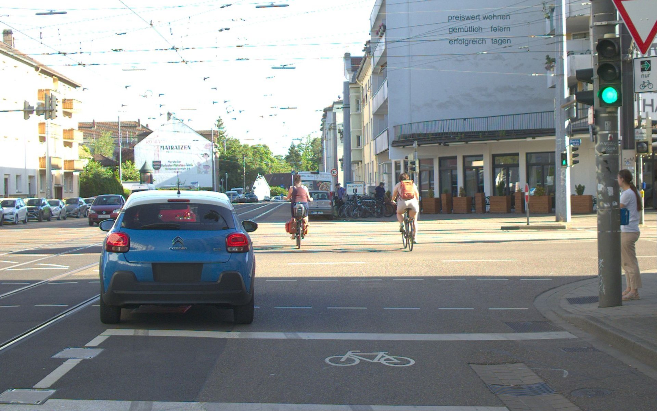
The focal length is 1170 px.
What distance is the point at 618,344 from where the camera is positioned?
1137 centimetres

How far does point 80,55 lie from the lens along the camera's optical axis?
3207 centimetres

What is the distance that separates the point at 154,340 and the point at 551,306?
5863 mm

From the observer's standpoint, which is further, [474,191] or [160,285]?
[474,191]

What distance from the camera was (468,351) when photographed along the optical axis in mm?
11421

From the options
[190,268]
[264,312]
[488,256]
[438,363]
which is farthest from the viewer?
[488,256]

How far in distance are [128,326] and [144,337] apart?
2.91 feet

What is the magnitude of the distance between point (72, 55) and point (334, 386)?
24.3 metres

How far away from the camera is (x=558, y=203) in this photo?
54614 millimetres

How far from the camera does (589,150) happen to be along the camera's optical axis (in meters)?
57.4

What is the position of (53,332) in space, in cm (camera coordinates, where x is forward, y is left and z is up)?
(1239, 288, -137)

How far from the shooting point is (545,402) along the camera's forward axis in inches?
354

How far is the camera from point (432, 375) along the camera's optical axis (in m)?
10.0

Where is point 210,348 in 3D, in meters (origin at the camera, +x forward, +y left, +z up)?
(11.43, 1.13, -1.42)

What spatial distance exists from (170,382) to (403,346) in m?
3.07

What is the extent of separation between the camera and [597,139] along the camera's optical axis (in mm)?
56067

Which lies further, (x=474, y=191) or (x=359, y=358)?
(x=474, y=191)

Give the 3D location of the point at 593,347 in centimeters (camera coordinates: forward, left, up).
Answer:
(1161, -264, -144)

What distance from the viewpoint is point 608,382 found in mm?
9550

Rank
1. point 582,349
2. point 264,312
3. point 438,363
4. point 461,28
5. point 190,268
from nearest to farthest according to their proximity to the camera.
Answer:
1. point 438,363
2. point 582,349
3. point 190,268
4. point 264,312
5. point 461,28

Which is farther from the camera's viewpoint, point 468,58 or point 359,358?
point 468,58

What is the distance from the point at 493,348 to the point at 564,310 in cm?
340

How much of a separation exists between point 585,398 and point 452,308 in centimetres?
622
